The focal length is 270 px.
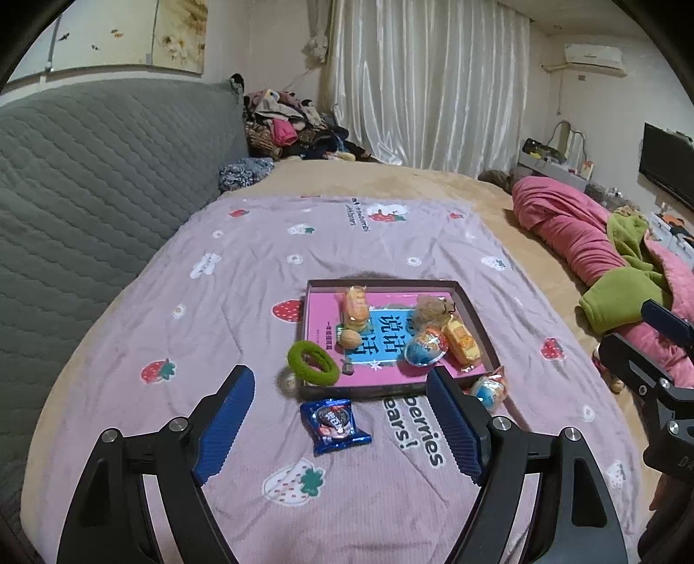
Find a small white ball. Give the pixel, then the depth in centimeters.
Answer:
[287, 383], 36.0 centimeters

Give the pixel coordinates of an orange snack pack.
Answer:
[357, 306]

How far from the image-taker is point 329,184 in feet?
3.573

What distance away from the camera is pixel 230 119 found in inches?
44.50

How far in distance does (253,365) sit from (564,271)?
918mm

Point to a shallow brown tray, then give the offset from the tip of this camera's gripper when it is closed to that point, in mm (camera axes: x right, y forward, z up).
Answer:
(473, 319), offset (240, 320, -6)

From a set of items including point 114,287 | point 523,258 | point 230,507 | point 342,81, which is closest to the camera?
point 230,507

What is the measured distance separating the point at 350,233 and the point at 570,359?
1.990ft

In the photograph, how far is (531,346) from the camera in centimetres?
41.1

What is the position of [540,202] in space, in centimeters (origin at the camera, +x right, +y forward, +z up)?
(71.3, 73.1, 34.3)

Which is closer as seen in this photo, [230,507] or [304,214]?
[230,507]

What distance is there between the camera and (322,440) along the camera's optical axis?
0.284 m

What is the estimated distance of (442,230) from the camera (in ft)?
2.448

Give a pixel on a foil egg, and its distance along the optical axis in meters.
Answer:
(426, 346), 0.363 meters

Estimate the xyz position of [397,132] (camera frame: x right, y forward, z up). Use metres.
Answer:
(0.515, 2.134, 1.541)

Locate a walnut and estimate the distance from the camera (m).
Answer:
(349, 337), 0.399 m

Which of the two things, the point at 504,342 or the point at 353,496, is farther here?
the point at 504,342

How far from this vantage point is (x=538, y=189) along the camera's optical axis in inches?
29.10

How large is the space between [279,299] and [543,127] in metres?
3.599

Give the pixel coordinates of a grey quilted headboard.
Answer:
(87, 182)

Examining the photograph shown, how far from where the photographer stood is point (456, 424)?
0.080 metres

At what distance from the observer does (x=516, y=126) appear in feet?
6.856

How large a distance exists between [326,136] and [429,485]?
1961 mm
